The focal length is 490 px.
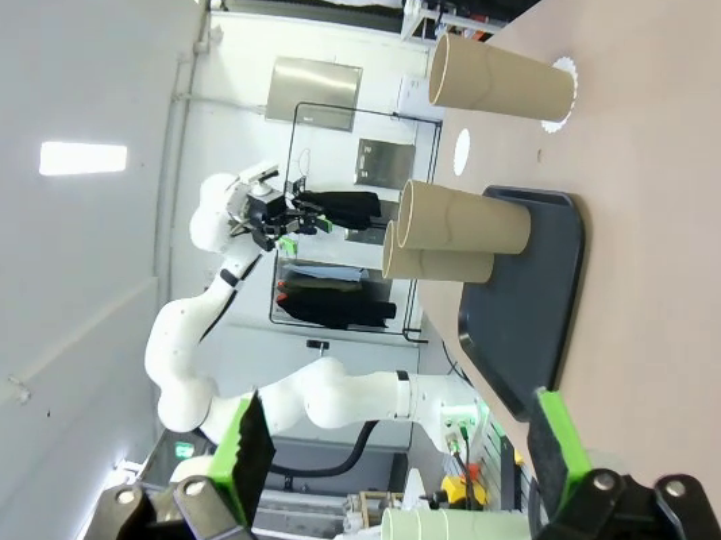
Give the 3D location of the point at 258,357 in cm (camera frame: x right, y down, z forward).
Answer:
(-96.6, 81.8, 450.8)

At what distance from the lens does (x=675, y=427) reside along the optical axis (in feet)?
0.939

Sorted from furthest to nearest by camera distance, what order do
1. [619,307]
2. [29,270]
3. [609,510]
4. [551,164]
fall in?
[29,270], [551,164], [619,307], [609,510]

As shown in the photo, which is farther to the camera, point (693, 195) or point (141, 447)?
point (141, 447)

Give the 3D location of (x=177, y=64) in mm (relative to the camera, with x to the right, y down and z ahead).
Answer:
(-1616, -1781, 3816)

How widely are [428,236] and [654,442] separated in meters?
0.347

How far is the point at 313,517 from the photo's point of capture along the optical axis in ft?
11.643

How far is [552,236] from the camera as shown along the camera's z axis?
0.520 meters

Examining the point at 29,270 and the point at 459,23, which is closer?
the point at 29,270

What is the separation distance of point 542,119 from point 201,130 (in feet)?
13.793

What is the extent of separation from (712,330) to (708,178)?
0.108 metres

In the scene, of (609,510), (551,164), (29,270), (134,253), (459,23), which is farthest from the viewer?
(134,253)

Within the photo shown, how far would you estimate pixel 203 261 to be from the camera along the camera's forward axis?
4388 mm

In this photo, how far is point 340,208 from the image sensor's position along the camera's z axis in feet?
13.571

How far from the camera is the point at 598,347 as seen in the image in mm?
409

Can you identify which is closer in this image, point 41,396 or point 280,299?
point 41,396

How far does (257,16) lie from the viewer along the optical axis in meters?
4.103

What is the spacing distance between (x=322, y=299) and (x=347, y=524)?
6.544 feet

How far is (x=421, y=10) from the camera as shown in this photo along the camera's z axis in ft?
9.224

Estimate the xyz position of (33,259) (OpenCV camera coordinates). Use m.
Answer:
(-1.772, -0.053, 2.237)

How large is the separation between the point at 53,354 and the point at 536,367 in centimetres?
287.2

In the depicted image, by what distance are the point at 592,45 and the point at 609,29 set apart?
1.51 inches

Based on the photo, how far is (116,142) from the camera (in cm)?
304.5
